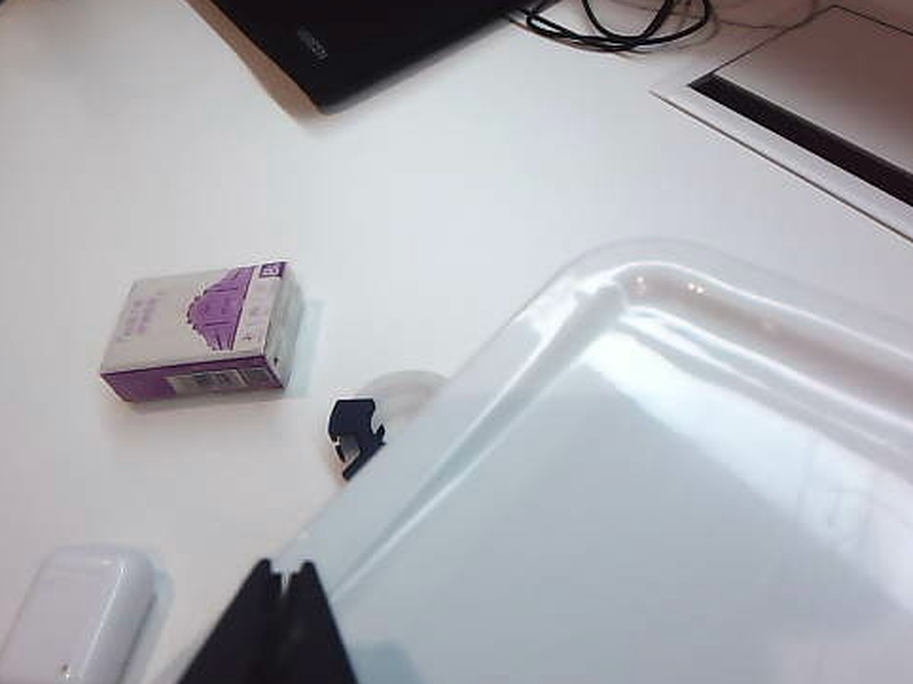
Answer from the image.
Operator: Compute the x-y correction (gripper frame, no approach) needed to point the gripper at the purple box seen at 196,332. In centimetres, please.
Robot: 6.6 left, 12.7 down
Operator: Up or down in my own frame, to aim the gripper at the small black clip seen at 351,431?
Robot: down
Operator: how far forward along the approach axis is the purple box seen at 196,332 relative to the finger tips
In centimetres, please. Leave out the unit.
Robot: 22.1
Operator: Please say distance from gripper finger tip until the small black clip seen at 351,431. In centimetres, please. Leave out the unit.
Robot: 21.5
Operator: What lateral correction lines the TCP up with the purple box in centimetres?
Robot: 6.6 left
